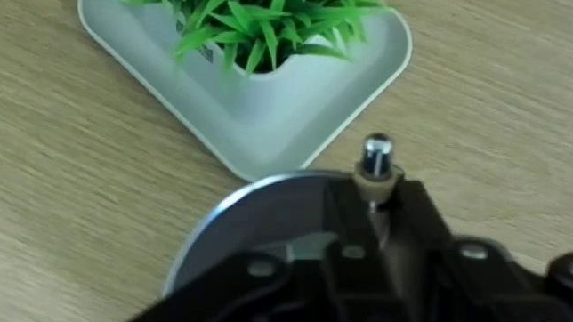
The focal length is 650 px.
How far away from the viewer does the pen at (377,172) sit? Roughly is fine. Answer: 16 cm
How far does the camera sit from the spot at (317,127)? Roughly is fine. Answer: 30 cm
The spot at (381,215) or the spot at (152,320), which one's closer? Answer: the spot at (152,320)
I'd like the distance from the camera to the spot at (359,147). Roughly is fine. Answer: 30 cm
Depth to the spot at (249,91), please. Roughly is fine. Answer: 29 cm
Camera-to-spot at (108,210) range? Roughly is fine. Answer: 28 cm
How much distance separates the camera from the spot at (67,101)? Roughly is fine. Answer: 29 cm
